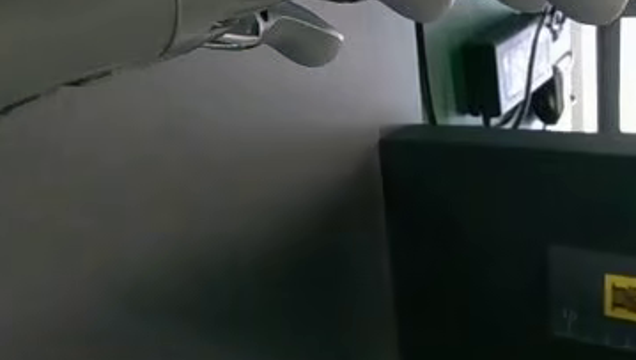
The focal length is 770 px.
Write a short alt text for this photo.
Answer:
Robot gripper above a dark box on a grey surface
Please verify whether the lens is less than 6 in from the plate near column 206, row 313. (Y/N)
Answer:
N.
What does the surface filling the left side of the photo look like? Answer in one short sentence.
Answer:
It is a plain, smooth grey surface with a dark shadow across it.
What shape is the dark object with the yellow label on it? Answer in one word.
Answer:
Rectangular
